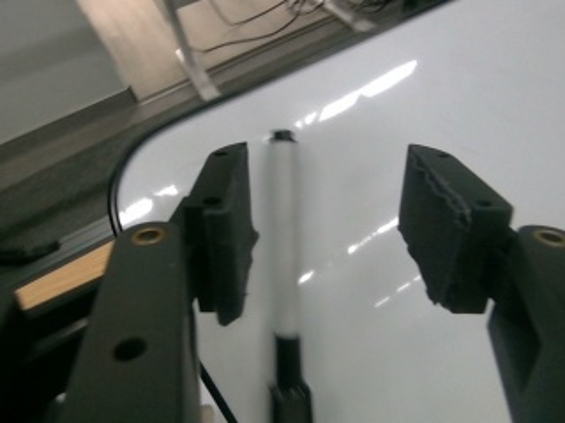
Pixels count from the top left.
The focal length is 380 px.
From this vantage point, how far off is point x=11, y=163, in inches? 57.1in.
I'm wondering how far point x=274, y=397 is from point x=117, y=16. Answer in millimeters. 2211mm.
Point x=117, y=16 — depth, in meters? 1.928m.
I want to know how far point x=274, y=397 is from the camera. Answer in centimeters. 15.0cm.
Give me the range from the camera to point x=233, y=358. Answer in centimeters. 14.8cm.
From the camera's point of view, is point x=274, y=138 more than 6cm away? Yes.
